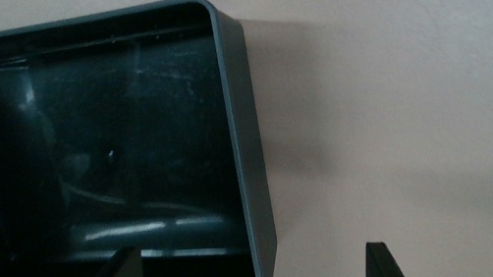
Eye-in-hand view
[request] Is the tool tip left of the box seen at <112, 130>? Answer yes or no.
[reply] no
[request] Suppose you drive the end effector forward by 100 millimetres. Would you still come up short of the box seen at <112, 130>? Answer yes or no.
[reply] yes
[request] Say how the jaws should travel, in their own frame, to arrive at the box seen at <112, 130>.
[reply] left: 143 millimetres; up: 20 millimetres; forward: 195 millimetres
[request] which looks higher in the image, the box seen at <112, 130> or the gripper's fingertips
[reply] the box seen at <112, 130>
